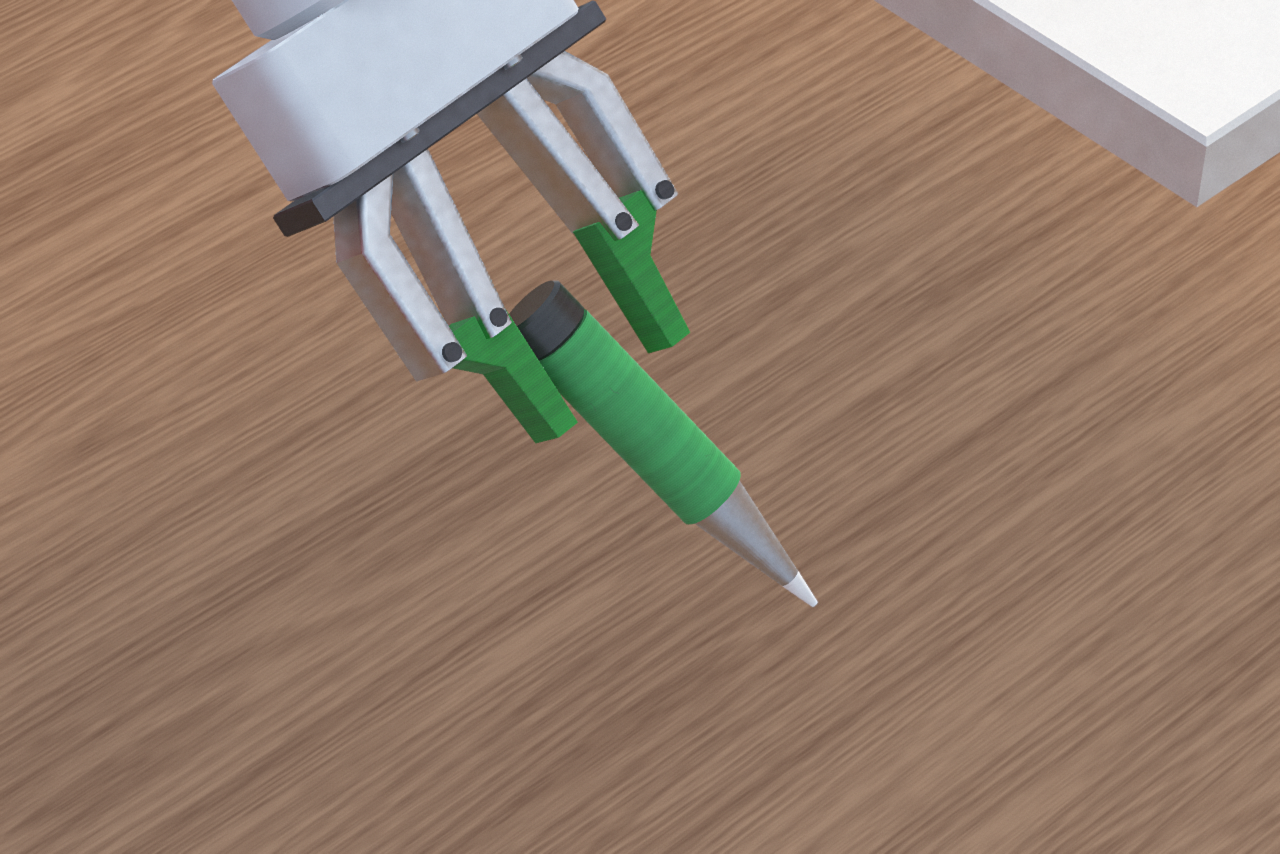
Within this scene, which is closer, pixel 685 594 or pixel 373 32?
pixel 373 32

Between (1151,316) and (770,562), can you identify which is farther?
(1151,316)

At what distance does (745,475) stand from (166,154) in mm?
496

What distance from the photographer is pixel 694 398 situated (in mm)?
2123

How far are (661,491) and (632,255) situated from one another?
5.7 centimetres

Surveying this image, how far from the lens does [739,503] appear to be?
0.801 metres

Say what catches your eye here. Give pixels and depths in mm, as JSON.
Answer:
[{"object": "marker", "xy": [649, 429], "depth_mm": 789}]

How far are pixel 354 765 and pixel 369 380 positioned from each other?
317mm

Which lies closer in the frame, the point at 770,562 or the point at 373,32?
the point at 373,32

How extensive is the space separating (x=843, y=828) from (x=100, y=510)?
508mm

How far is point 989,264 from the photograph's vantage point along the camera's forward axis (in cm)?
221.5

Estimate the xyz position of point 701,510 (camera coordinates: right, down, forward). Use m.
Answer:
(0.015, 0.020, 0.797)

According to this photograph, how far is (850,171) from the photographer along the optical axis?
7.486 ft

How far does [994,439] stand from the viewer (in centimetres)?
209.8

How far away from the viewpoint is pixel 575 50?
2.375 meters

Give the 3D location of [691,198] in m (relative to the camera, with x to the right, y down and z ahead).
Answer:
(0.035, -0.154, 2.261)

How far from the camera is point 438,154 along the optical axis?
229.3 cm

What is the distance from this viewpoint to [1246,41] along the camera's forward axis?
112.7 centimetres
